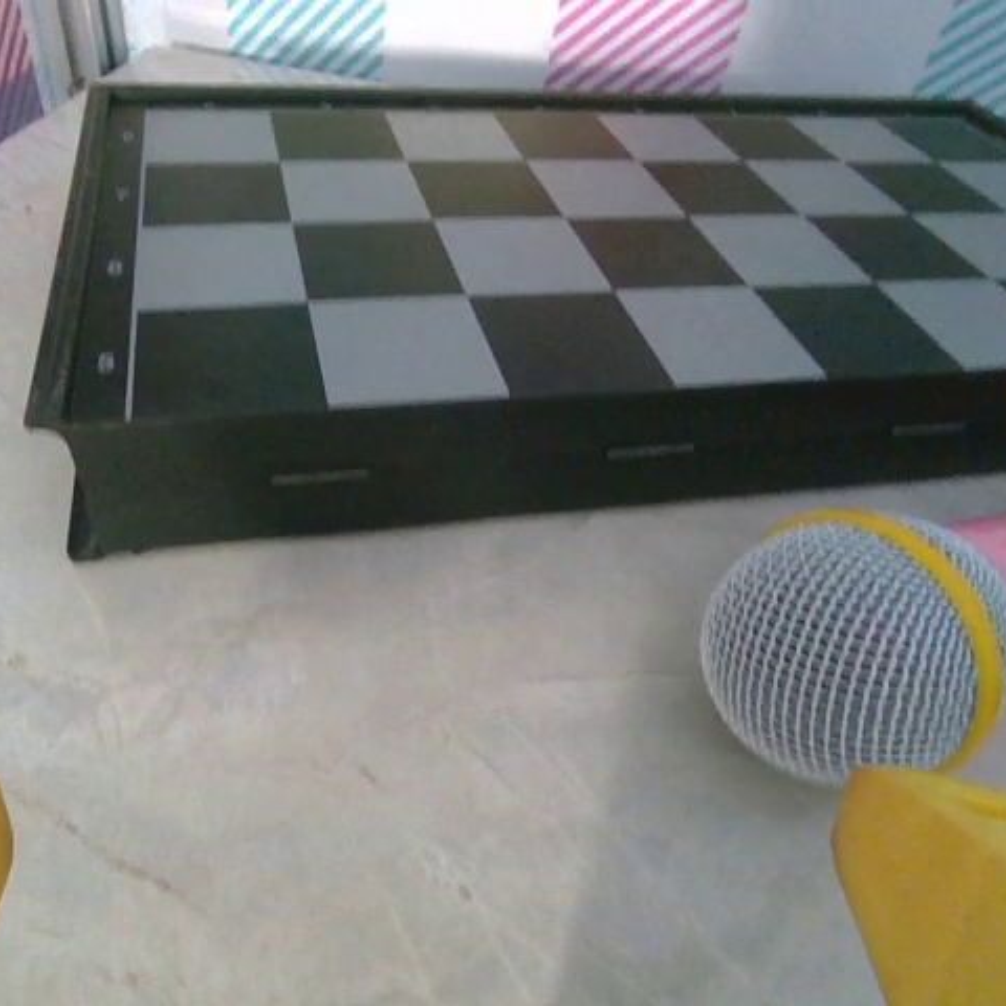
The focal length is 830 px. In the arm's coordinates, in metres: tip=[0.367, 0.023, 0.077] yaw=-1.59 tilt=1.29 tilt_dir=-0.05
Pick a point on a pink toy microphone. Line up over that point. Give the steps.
Pink toy microphone: at (870, 638)
Spot straight below the gripper: (380, 991)
Offset right in the image ≈ 0.076 m
Offset up in the image ≈ 0.038 m
Image right, in the arm's axes = (cos(yaw), sin(yaw)) = (cos(-1.59), sin(-1.59)) = (-0.019, -1.000)
Image up, in the arm's axes = (-sin(yaw), cos(yaw)) = (1.000, -0.019)
Move = offset right * image right + offset up * image up = 0.076 * (-0.019, -1.000) + 0.038 * (1.000, -0.019) = (0.037, -0.077) m
Target = tip + move = (0.367, 0.023) + (0.037, -0.077) = (0.404, -0.054) m
Length of the move = sqrt(0.037^2 + (-0.077)^2) = 0.085 m
Lined up to begin with (within 0.02 m)? 0.085 >= 0.02, so no
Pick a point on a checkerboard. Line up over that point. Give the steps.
Checkerboard: at (302, 260)
Spot straight below the gripper: (380, 991)
Offset right in the image ≈ -0.027 m
Offset up in the image ≈ 0.154 m
Image right, in the arm's axes = (cos(yaw), sin(yaw)) = (cos(-1.59), sin(-1.59)) = (-0.019, -1.000)
Image up, in the arm's axes = (-sin(yaw), cos(yaw)) = (1.000, -0.019)
Move = offset right * image right + offset up * image up = -0.027 * (-0.019, -1.000) + 0.154 * (1.000, -0.019) = (0.155, 0.024) m
Target = tip + move = (0.367, 0.023) + (0.155, 0.024) = (0.522, 0.047) m
Length of the move = sqrt(0.155^2 + 0.024^2) = 0.157 m
Lined up to begin with (within 0.02 m)? 0.157 >= 0.02, so no
